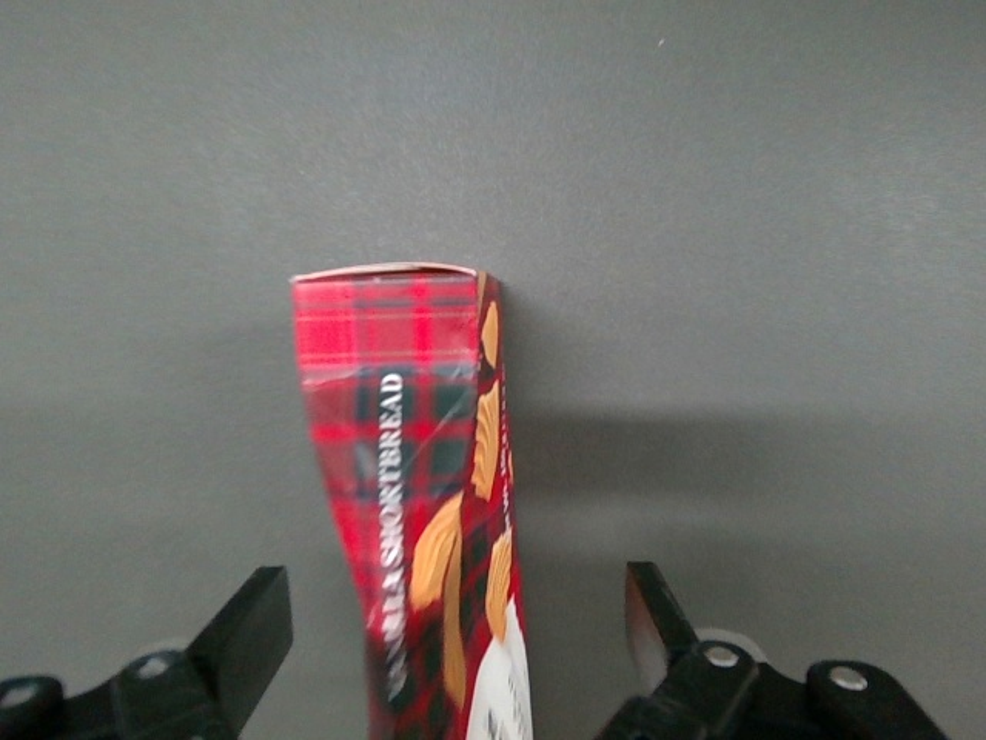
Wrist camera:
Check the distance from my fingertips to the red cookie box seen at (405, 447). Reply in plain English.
About 56 mm from the red cookie box seen at (405, 447).
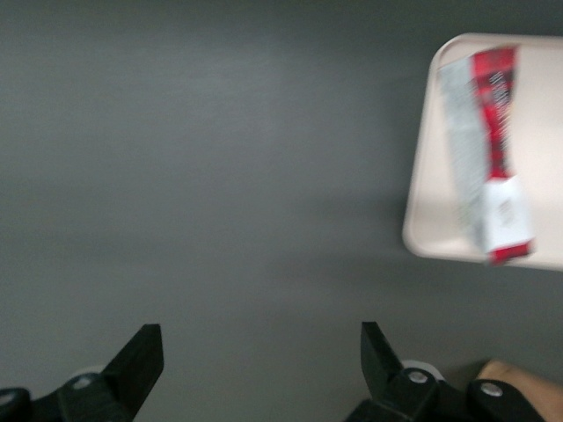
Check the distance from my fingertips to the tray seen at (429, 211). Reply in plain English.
About 345 mm from the tray seen at (429, 211).
